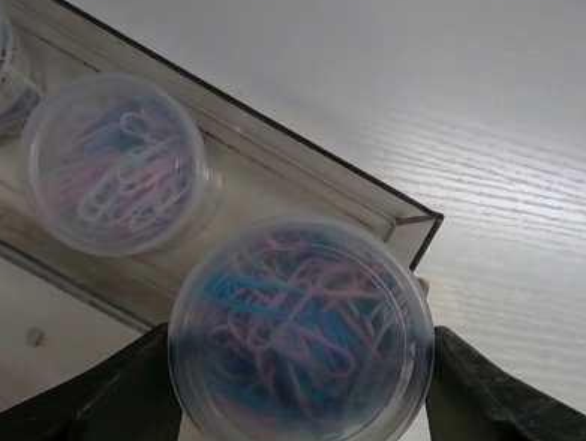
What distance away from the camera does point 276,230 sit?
0.468 feet

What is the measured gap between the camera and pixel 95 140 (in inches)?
7.95

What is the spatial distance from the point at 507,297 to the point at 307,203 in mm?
96

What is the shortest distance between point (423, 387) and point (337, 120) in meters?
0.142

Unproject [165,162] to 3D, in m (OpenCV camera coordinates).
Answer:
(-0.042, -0.019, 0.200)

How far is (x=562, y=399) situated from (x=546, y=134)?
0.384ft

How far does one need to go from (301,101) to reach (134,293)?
0.349 ft

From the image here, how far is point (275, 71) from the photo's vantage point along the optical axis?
0.822 feet

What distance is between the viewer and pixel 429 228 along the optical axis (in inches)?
7.22

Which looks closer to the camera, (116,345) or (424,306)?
(424,306)

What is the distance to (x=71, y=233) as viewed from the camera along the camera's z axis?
0.200 meters

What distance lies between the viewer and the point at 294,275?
0.140 meters

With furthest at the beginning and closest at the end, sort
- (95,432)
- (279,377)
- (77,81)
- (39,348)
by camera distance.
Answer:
(39,348) → (77,81) → (279,377) → (95,432)

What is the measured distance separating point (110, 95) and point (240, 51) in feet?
0.228

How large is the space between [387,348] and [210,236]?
12.9cm

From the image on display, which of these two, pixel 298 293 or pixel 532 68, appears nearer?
pixel 298 293

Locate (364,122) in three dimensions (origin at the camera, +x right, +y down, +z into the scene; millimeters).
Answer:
(31, -41, 250)

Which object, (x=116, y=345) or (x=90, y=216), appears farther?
(x=116, y=345)

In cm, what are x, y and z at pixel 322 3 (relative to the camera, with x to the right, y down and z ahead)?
(1.3, -9.0, 25.2)

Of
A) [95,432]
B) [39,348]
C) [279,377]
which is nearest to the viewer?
[95,432]

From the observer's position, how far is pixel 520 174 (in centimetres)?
25.1

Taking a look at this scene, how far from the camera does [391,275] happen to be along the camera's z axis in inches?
5.44

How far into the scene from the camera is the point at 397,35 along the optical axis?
252mm
